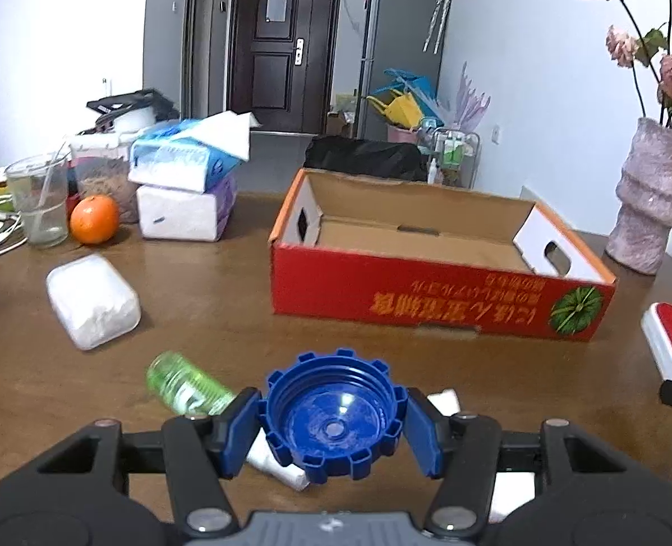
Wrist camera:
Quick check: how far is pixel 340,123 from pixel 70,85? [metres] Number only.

2.72

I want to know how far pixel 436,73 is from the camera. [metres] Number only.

2.79

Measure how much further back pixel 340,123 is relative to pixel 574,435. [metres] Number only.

4.13

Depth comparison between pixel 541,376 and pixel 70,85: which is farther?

pixel 70,85

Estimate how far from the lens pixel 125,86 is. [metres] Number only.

2.30

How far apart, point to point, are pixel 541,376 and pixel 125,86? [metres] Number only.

2.83

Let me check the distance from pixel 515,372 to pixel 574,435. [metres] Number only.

0.27

